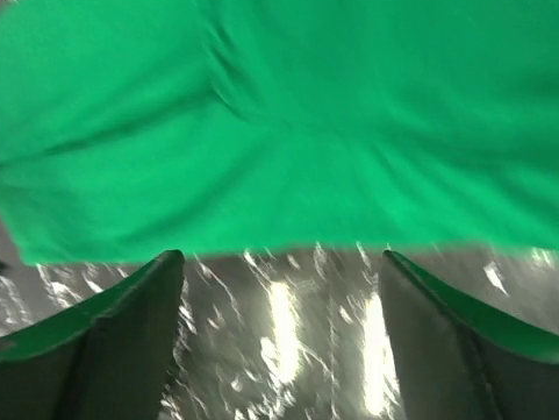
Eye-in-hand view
**please estimate depth for the point at (316, 344)
Round it. Spell it out.**
thirty-three centimetres

**In this photo, does the point at (479, 257) lie less than 50 centimetres from the point the shot was taken from? Return a boolean.**
true

**What's the difference between how far the point at (54, 265) is and how far the point at (265, 119) is from the camera? Round it. Spell it out.**
twenty-six centimetres

